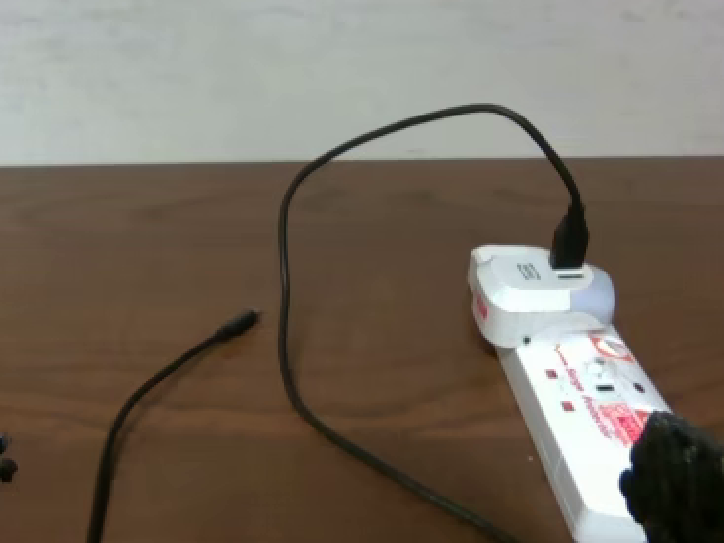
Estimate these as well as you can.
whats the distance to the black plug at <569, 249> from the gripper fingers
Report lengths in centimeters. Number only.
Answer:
28.7
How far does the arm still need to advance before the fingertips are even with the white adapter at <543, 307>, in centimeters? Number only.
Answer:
21.7
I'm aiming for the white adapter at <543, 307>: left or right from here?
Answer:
right
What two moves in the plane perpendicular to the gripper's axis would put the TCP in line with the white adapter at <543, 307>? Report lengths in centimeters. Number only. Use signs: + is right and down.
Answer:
(12.5, 9.4)
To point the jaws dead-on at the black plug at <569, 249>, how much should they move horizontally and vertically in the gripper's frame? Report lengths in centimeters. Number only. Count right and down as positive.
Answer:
(14.3, 7.1)
